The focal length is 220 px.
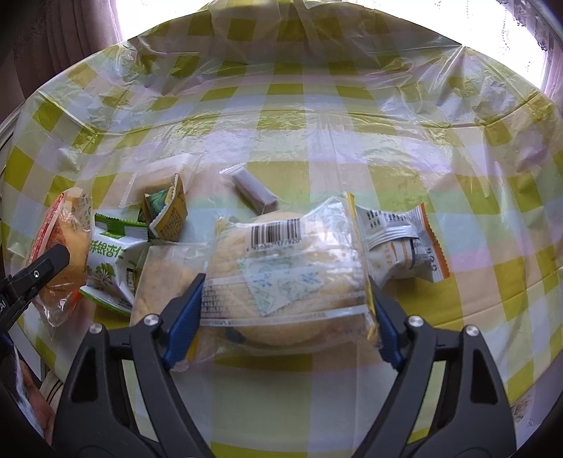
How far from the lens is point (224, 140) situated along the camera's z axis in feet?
0.717

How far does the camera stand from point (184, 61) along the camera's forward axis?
1.077 feet

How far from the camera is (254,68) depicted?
359mm

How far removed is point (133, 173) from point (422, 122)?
0.382m

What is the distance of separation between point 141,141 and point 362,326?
321mm

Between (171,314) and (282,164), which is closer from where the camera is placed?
(171,314)

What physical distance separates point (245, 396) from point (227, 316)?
0.197ft

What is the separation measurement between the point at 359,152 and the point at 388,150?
36mm

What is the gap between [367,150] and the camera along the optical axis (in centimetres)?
20.1

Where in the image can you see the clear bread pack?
[292,268]

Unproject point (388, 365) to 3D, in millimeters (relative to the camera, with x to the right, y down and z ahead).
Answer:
(61, 86, 95)

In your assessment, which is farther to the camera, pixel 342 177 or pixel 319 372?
pixel 342 177

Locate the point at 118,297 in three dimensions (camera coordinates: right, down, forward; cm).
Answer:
(-11.6, 5.4, 11.0)

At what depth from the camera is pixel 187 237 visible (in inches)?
5.86

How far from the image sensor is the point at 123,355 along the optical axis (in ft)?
0.161

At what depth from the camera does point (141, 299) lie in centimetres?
10.4

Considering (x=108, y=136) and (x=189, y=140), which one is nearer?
(x=189, y=140)

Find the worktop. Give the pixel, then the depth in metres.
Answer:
[422, 148], 0.208 metres

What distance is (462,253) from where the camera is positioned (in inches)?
5.19
